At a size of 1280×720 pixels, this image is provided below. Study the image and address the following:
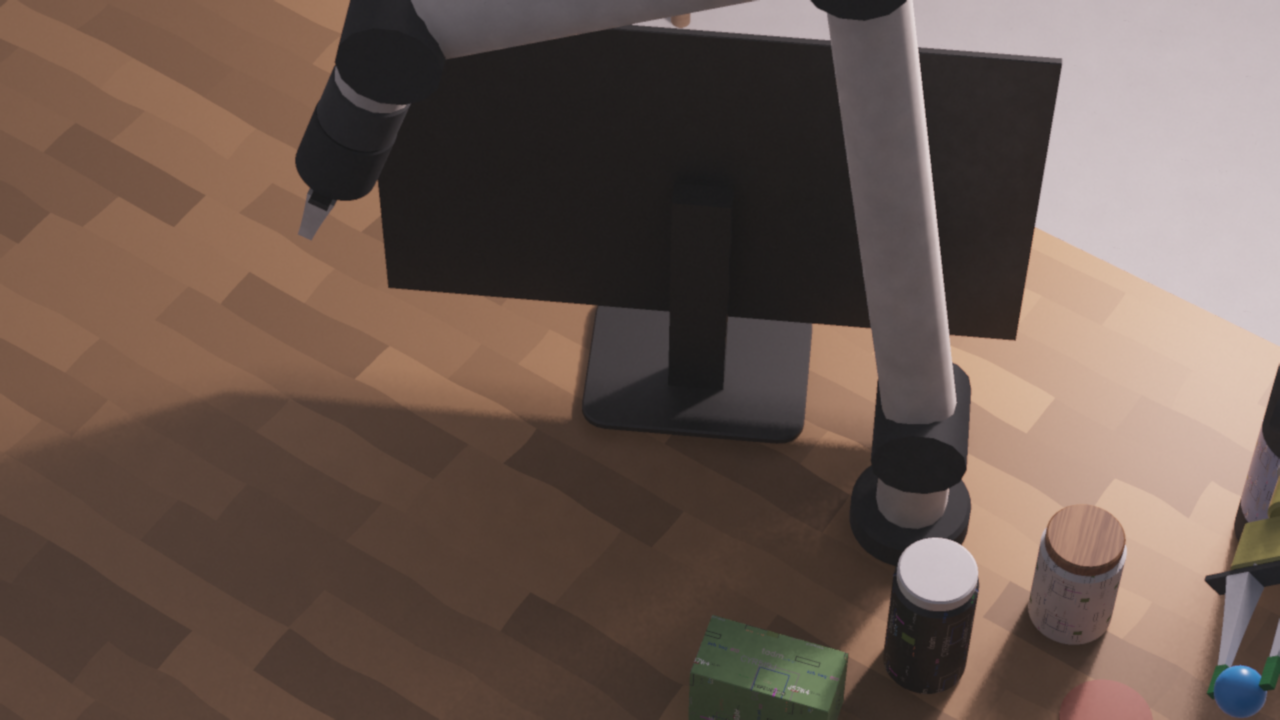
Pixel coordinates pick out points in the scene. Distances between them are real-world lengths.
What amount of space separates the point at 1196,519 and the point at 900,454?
346mm

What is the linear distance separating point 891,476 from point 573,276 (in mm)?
378

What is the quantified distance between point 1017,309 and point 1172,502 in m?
0.243

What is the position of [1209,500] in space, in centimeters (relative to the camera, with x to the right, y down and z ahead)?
(55.0, 13.6, 279.5)

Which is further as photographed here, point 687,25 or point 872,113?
point 687,25

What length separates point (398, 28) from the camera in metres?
2.287

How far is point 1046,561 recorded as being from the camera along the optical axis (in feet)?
8.594

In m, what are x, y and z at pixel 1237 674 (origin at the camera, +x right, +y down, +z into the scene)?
(0.456, 0.240, 2.209)

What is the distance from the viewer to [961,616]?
2561 millimetres

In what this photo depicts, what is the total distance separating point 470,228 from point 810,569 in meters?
0.457

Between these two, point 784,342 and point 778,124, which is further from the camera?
point 784,342

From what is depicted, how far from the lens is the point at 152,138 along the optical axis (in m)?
3.086

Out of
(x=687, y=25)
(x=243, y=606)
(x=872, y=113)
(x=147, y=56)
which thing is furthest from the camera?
(x=687, y=25)

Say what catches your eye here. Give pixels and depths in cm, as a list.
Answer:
- ball (1239,692): 220.3 cm

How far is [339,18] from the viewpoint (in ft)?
10.501

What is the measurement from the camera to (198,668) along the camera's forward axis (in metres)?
2.669

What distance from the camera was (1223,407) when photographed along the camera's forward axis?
2.866 metres

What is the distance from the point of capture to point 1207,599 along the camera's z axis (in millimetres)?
2723
